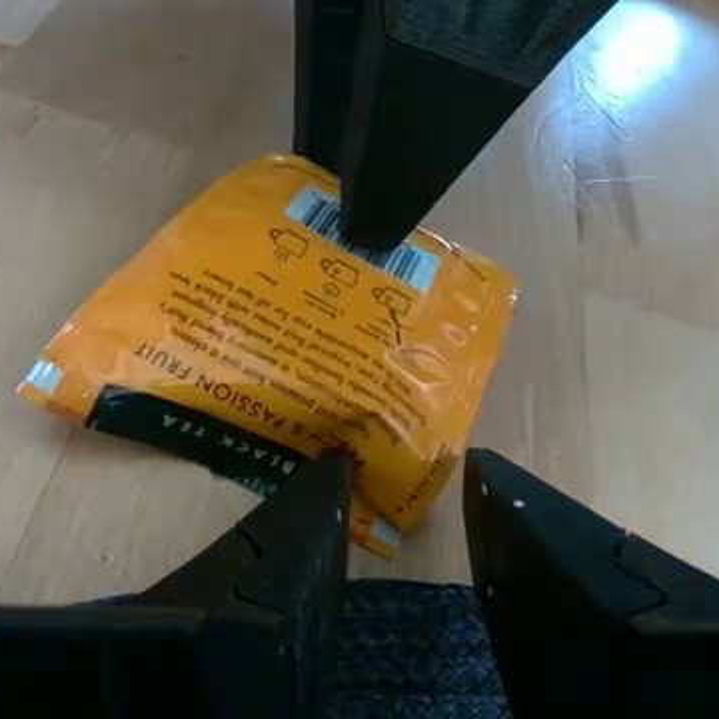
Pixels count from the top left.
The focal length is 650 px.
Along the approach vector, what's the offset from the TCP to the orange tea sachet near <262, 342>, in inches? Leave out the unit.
0.4
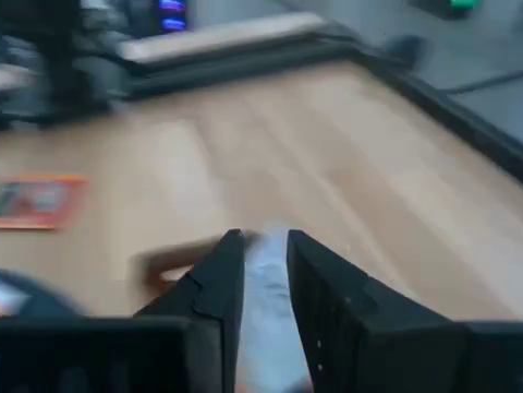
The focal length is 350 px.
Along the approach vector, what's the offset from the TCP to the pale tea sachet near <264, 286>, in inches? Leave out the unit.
1.9
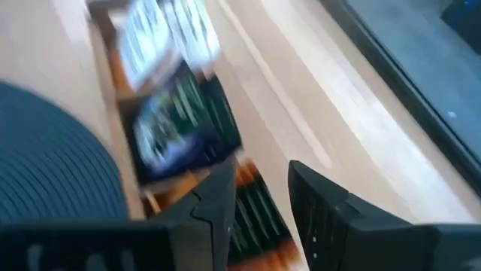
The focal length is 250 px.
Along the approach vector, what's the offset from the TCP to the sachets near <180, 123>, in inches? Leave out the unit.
2.6
